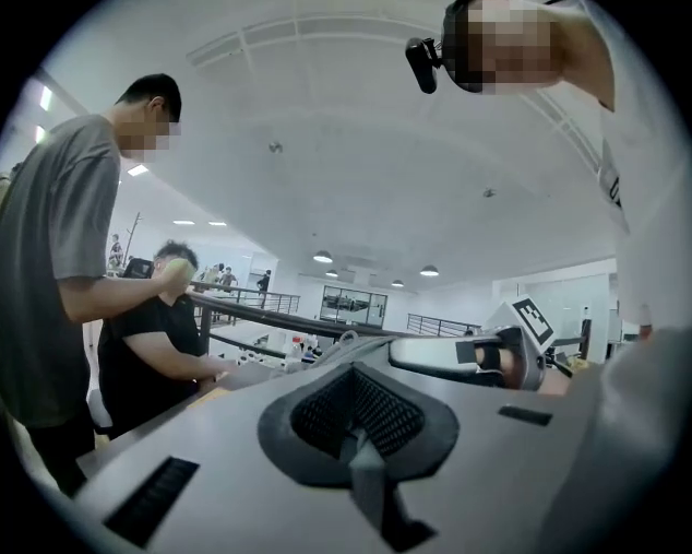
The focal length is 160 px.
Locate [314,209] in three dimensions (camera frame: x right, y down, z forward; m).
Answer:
(-0.766, -1.670, 3.841)

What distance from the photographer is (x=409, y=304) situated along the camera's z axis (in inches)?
255.13

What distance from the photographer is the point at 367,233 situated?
4.556 metres

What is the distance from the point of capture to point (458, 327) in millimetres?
4130

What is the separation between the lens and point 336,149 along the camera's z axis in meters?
2.262

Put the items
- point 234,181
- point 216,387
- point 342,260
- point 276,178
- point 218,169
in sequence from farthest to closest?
point 342,260 → point 276,178 → point 234,181 → point 218,169 → point 216,387

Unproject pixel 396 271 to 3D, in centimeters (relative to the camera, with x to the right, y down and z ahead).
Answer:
(203.6, -22.1, 641.5)

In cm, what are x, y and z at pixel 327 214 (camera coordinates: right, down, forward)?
(-45.8, -158.4, 400.9)

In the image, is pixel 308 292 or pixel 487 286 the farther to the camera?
pixel 308 292

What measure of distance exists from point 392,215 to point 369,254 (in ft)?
7.189

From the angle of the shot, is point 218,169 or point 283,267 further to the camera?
point 283,267

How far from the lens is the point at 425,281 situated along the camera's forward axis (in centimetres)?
610.5

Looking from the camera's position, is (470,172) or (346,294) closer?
(470,172)

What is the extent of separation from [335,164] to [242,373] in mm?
3118

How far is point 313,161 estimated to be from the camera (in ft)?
8.322

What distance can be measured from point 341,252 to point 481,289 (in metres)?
4.678

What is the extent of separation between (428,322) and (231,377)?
6036 millimetres

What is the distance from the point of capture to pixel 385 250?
5263 mm

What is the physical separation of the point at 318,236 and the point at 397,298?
4.067 meters

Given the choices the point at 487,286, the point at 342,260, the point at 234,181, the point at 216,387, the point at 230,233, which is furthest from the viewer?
the point at 342,260

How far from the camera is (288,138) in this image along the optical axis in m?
2.095

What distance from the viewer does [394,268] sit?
20.797 ft

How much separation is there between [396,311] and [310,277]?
4138 mm
